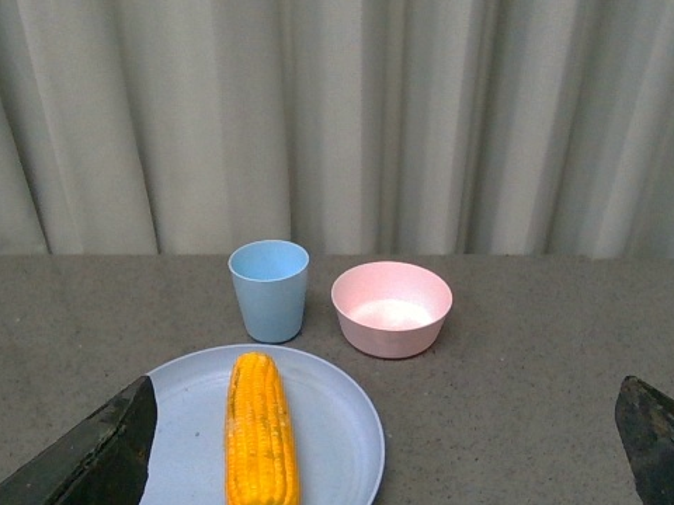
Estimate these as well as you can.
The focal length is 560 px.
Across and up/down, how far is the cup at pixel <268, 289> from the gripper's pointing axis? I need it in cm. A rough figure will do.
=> left: 7, down: 21
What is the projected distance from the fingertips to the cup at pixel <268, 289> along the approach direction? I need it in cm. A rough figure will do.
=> 36
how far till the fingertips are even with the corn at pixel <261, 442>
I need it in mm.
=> 197
